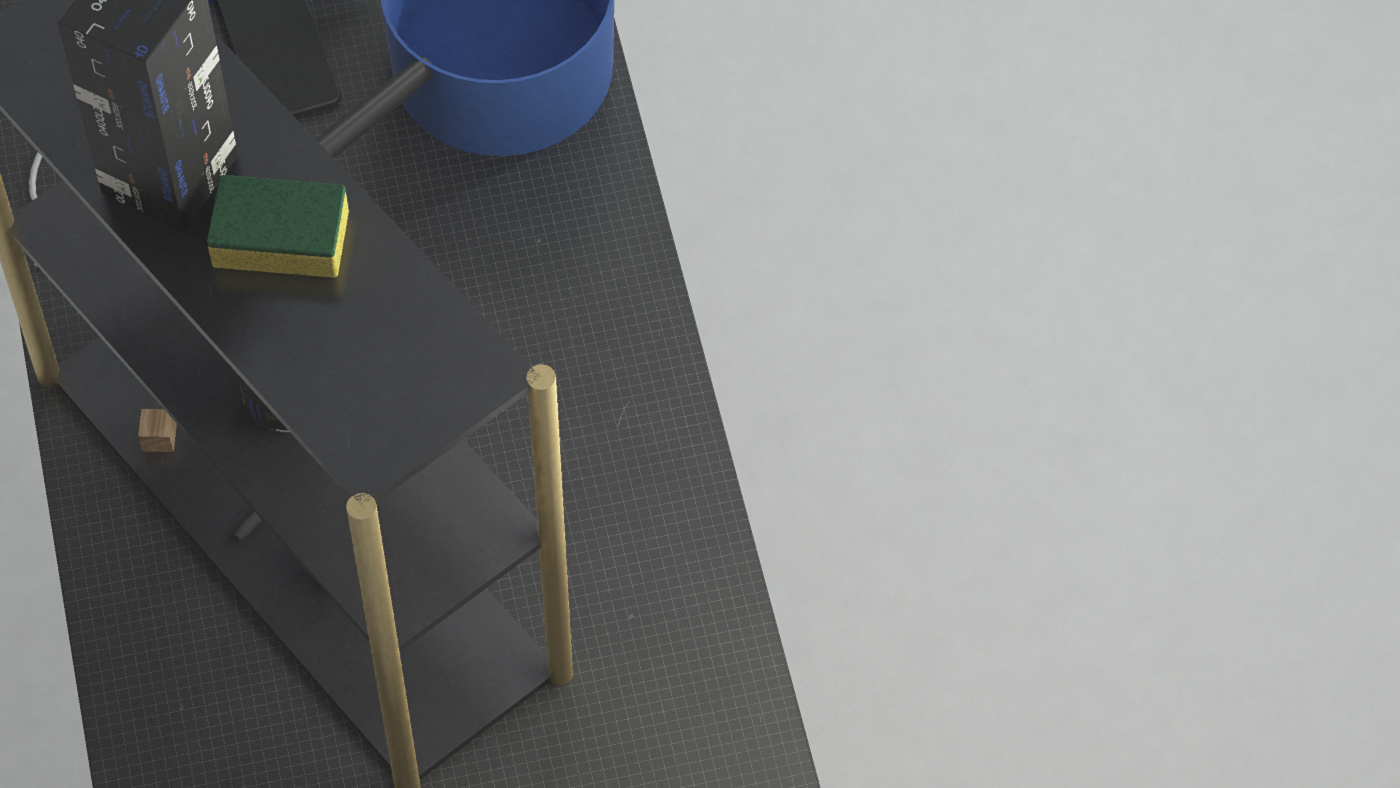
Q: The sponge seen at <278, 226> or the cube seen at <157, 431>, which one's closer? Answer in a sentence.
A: Of the cube seen at <157, 431> and the sponge seen at <278, 226>, the one in front from the camera's view is the sponge.
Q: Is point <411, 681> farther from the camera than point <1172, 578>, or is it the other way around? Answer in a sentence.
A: Between point <411, 681> and point <1172, 578>, the one lying at greater depth is point <1172, 578>.
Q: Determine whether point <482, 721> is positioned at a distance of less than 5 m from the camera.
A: yes
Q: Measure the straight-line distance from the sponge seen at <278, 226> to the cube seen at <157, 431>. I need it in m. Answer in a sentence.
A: Between the sponge seen at <278, 226> and the cube seen at <157, 431>, the distance is 0.51 m.
